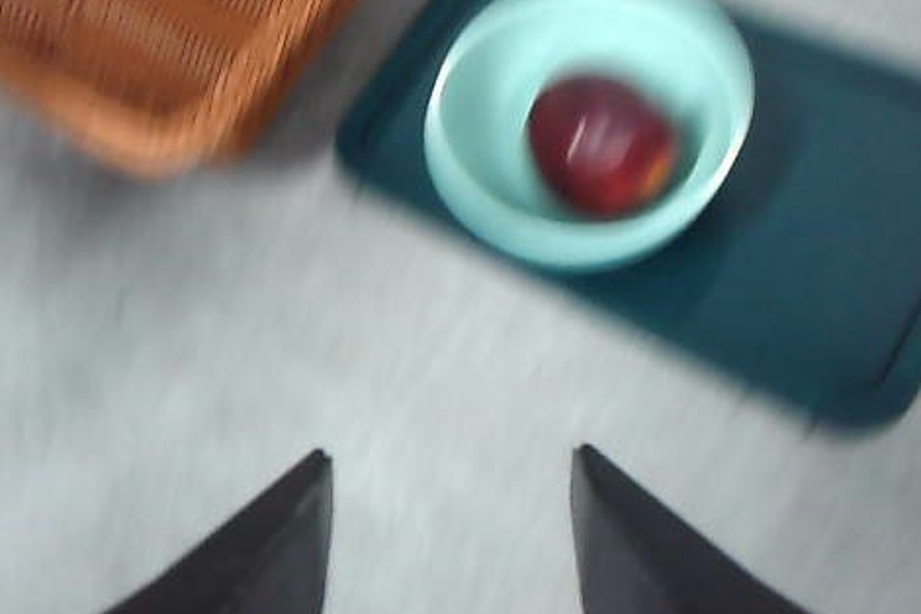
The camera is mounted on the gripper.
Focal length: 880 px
end effector lateral offset to the bowl at (x=480, y=159): right: 0.5 inches
jaw tips to the bowl at (x=480, y=159) forward along the tool axis: 9.9 inches
distance, fingertips to the plum at (x=599, y=143): 9.2 inches
